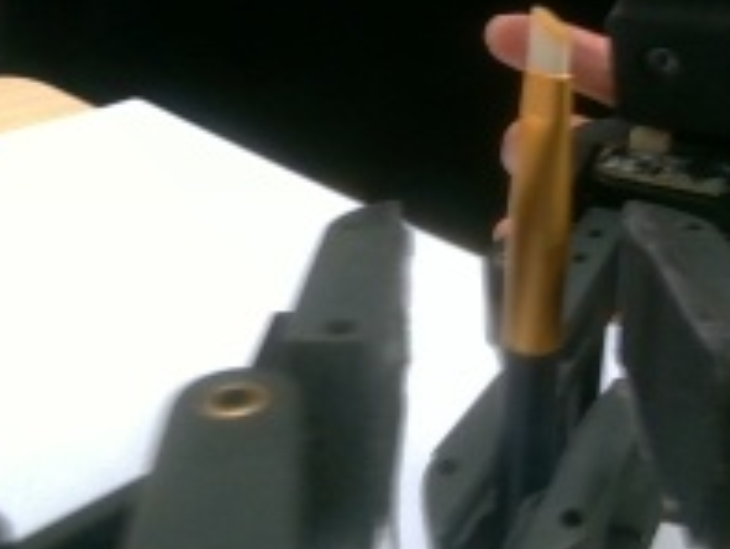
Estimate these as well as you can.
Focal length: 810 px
Please compute the straight-line distance between the point at [235, 168] and the point at [305, 224]. Measure in cm.
Around 7.2 centimetres
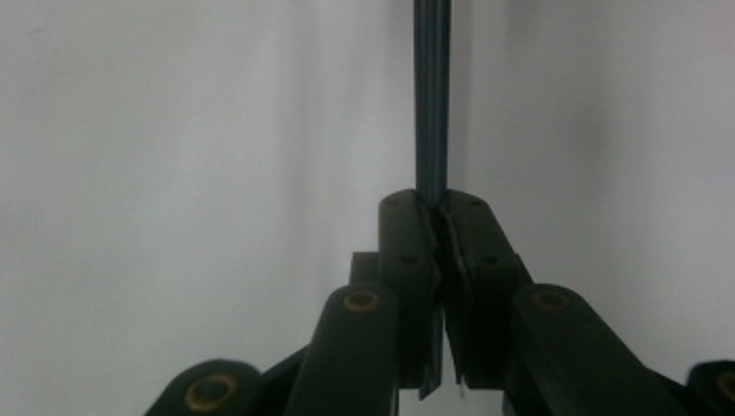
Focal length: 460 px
Please compute the straight-line distance between the point at [639, 47] and the point at [624, 3]. Measure in cm.
Around 1.8 centimetres
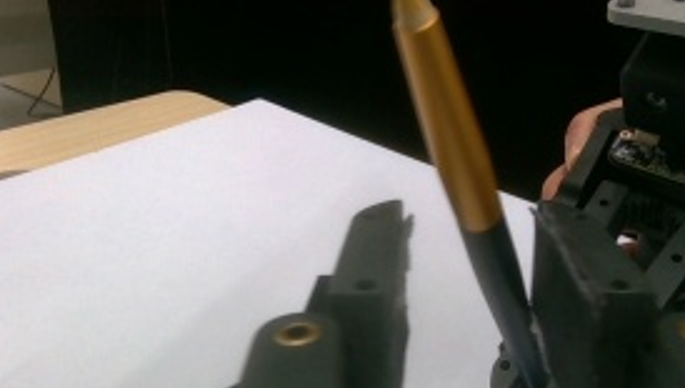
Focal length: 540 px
Please compute the straight-line distance between the point at [586, 376] and the point at [678, 76]. Measure in cm.
Around 11.8 centimetres
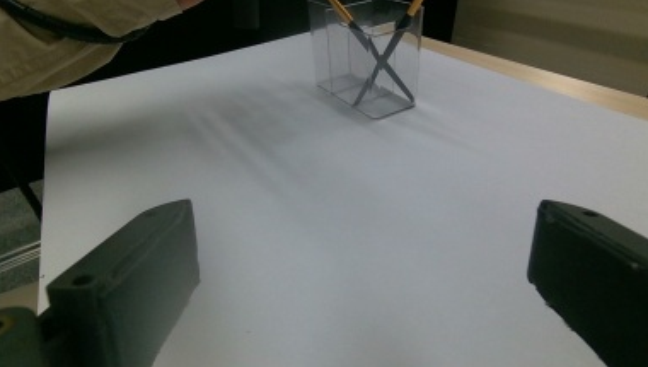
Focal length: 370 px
Please compute the straight-line distance between the point at [273, 212] and the point at [505, 118]. Measure in cm.
Around 25.0 centimetres
